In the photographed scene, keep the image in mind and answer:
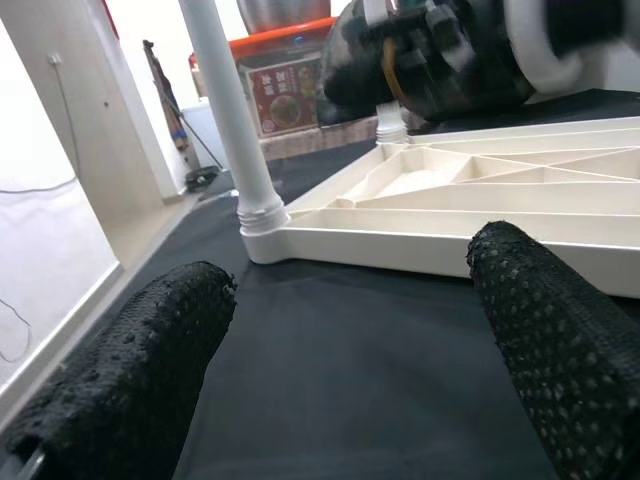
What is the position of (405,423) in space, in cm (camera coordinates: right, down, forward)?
(4.3, 9.8, 21.2)

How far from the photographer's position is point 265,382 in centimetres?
26.4

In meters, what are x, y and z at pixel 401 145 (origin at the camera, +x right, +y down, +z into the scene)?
(0.121, -0.139, 0.622)

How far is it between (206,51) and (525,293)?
1.168 ft

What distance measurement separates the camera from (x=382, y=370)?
0.823 ft

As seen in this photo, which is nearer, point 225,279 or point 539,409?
point 539,409

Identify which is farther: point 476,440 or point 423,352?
point 423,352

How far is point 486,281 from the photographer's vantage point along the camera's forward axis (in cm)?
9.1

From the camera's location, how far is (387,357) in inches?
10.28

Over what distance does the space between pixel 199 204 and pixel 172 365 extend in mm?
661

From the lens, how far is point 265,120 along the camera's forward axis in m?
1.223

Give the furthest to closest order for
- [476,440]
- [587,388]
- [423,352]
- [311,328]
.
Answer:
[311,328]
[423,352]
[476,440]
[587,388]

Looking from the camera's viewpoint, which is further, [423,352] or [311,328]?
[311,328]

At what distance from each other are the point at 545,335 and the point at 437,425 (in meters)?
0.159

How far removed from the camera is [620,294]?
0.261 m

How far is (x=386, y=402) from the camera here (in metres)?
0.227

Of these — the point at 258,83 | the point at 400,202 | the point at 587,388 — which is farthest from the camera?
the point at 258,83

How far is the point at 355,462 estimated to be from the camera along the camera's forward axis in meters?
0.198

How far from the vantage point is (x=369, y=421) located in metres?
0.218

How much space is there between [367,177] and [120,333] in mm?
473

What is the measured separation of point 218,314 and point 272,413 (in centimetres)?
17.1

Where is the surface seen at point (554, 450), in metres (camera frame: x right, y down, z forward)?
(0.039, 0.036, 0.068)

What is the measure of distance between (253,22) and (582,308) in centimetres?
131.2
